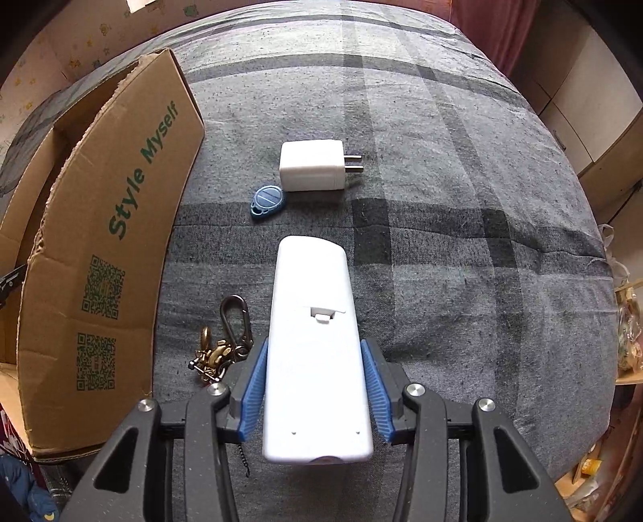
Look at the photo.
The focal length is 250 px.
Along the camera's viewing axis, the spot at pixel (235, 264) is one hundred seventy-four millimetres out.
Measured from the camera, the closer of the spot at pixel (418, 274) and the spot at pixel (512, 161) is the spot at pixel (418, 274).
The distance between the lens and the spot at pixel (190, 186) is one hundred ninety-five millimetres.
